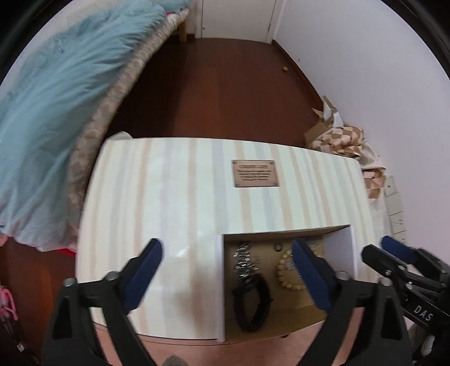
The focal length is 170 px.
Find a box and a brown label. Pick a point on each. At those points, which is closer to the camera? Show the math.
Box: pixel (294, 312), depth: about 18.9 cm
Brown label: pixel (250, 173), depth: about 27.5 cm
Comparison: 18.9 < 27.5
Closer: box
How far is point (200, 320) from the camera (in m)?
0.186
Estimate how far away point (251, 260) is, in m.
0.223
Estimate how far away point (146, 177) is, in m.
0.256
